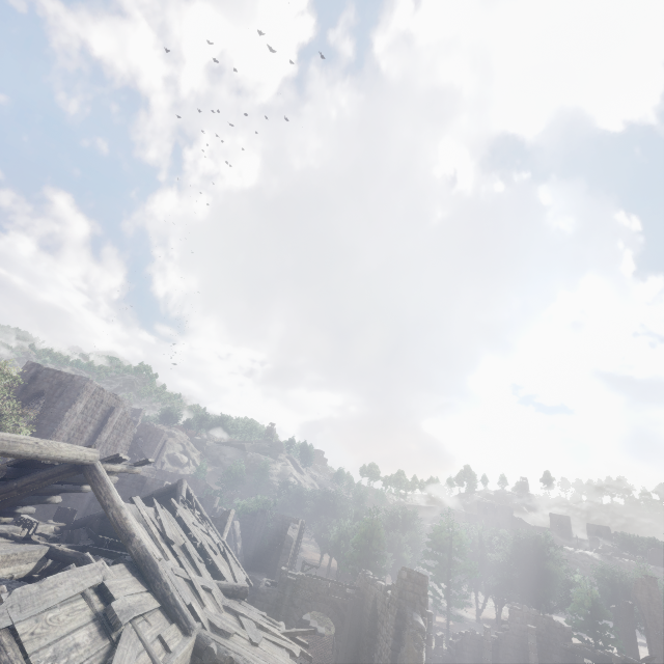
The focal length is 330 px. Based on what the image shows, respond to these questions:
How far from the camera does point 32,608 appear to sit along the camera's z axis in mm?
4805

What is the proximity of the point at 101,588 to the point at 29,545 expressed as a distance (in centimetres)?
858

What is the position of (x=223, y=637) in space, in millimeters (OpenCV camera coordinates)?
(-2806, 7909, 8594)

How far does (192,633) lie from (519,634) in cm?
3110

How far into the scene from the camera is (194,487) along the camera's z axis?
5628 centimetres

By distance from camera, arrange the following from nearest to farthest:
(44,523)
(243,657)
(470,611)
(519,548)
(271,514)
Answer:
1. (243,657)
2. (44,523)
3. (271,514)
4. (519,548)
5. (470,611)

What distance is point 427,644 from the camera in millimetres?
18141

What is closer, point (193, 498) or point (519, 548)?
point (193, 498)

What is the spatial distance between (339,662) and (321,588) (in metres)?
3.61

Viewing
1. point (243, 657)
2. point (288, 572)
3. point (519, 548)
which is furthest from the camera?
point (519, 548)

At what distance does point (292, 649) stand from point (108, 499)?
695 cm

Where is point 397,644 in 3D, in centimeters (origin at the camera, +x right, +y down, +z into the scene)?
(283, 1344, 1427)

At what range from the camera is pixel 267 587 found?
21.7m

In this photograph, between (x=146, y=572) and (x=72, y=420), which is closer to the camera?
(x=146, y=572)

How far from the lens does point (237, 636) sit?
29.4 ft

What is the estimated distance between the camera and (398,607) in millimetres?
14891

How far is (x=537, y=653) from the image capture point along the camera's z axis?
2602 centimetres

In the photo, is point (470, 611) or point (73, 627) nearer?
point (73, 627)

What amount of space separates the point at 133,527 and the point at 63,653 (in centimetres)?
419

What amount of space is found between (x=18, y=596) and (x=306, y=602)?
21660 millimetres

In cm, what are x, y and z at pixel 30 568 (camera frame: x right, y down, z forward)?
(-1008, 789, 1110)

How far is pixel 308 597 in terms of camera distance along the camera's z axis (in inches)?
846

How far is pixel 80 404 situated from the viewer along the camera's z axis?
27.7 m
